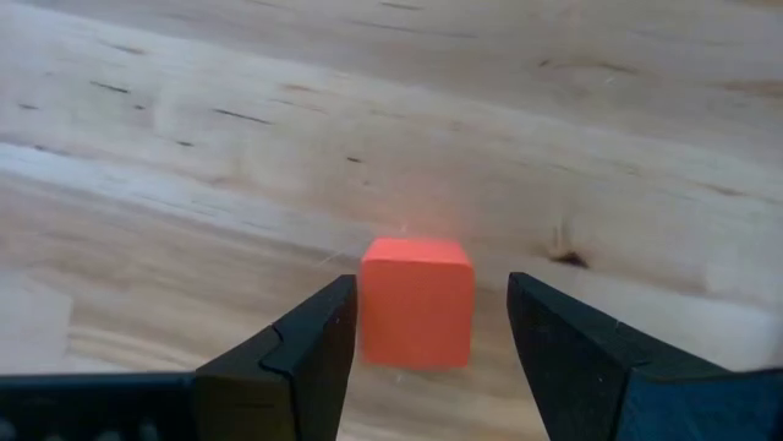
Is the red-orange cube higher or lower than the gripper's aim point in the wrist camera, and by what distance? Reply in plain English.
Answer: In the eye-in-hand camera, the up/down gap between the gripper's aim and the red-orange cube is 0.4 cm up.
How far into the scene is the red-orange cube, counting from the camera? Reply in plain English.
Answer: In camera coordinates, the red-orange cube has a depth of 10.6 cm.
